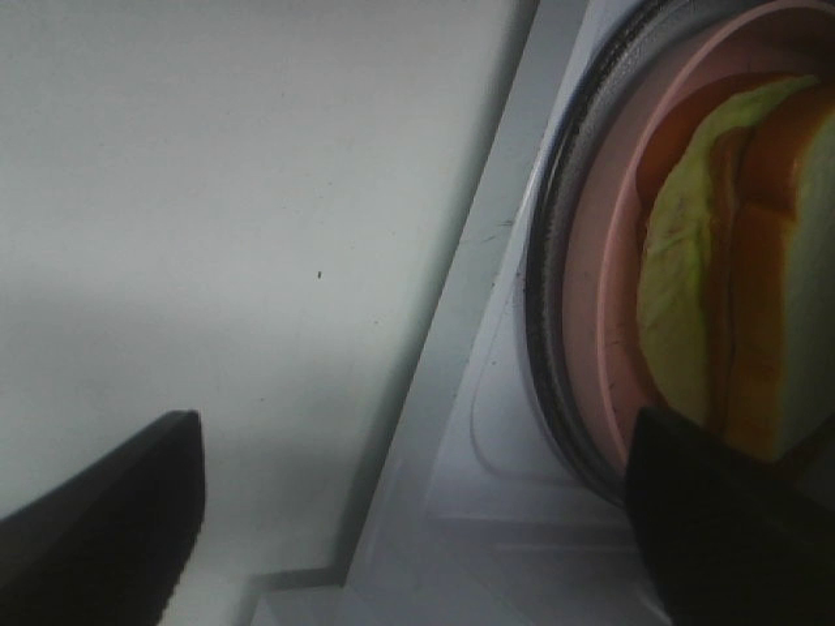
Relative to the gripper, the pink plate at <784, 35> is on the right.
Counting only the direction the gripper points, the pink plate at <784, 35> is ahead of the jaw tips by one hundred seventy millimetres.
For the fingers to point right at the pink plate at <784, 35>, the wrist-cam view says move up.
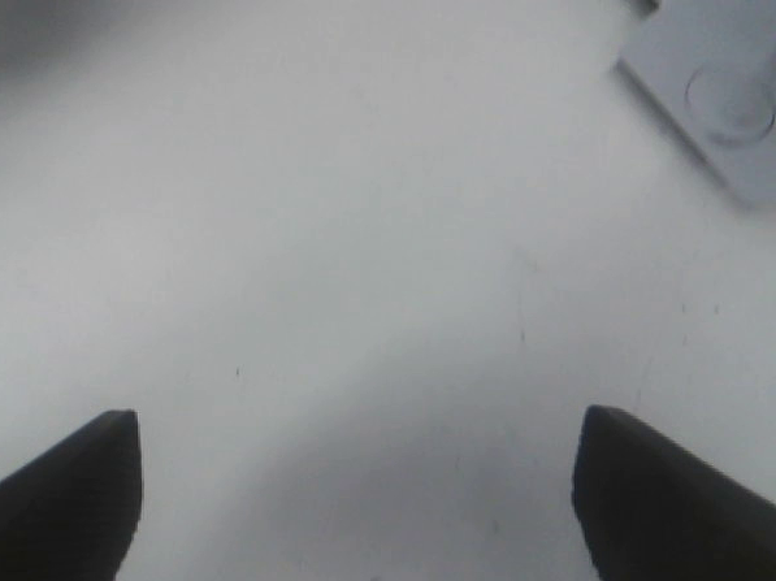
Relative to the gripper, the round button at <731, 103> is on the right.
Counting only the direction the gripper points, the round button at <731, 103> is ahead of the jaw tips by one hundred sixty-four millimetres.
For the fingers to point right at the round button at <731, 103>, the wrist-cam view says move up.
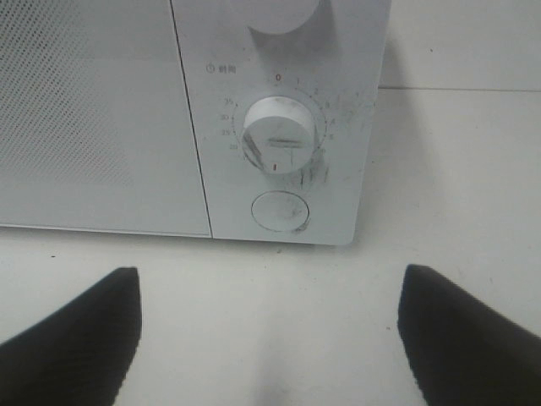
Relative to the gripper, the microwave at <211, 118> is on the left.
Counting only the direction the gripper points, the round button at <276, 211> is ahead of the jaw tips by one hundred thirty-eight millimetres.
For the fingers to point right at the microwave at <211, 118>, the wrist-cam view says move up.
